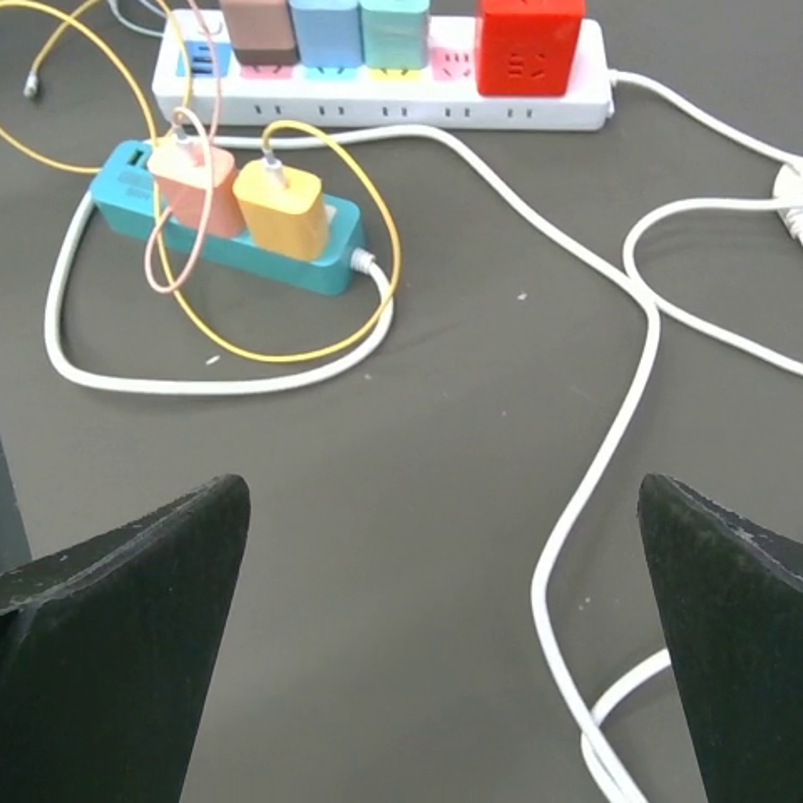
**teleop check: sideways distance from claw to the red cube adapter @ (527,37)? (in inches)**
Right by 1.8 in

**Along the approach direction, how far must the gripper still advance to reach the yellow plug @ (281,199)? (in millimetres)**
214 mm

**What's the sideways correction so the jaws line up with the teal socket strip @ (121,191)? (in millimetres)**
Left by 194 mm

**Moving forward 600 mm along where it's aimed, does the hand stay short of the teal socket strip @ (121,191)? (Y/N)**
N

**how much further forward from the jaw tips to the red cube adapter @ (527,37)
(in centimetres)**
33.7 cm

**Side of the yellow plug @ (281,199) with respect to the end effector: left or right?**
Left

